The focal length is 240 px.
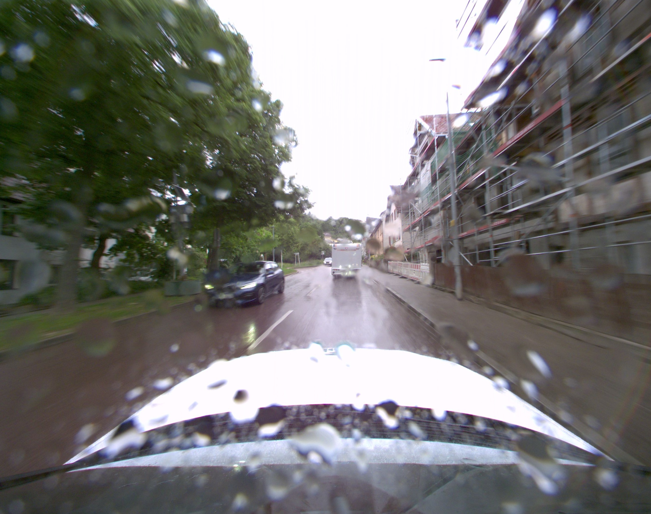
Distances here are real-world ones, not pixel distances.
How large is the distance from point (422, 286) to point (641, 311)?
26.7 ft

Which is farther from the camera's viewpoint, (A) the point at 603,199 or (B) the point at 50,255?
(B) the point at 50,255

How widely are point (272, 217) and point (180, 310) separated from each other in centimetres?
885

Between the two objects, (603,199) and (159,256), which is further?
(159,256)

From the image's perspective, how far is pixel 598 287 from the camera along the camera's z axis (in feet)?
12.0

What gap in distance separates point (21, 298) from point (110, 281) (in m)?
3.17

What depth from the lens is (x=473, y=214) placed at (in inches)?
563

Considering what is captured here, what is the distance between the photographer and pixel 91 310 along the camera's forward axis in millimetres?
6027

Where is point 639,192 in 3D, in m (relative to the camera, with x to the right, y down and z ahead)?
(6.61, -1.32, 5.21)

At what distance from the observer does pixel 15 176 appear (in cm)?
567

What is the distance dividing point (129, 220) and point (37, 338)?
386 inches

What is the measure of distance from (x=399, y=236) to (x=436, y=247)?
27.2 ft

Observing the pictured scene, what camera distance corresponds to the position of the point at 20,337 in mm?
4196

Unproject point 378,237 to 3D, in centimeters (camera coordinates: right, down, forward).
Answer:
(924, -345, 4645)

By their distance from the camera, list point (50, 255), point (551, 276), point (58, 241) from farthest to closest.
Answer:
point (50, 255) → point (58, 241) → point (551, 276)

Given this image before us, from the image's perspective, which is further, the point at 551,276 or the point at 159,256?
the point at 159,256

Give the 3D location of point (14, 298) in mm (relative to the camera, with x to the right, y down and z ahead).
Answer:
(-15368, 2085, 11879)

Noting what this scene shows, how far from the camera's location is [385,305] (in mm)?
7660

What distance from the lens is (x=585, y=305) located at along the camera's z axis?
12.6ft

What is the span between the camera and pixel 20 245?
12139mm

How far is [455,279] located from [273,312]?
5789 mm

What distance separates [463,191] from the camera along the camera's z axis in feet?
40.2

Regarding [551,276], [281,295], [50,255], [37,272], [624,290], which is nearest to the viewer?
[624,290]
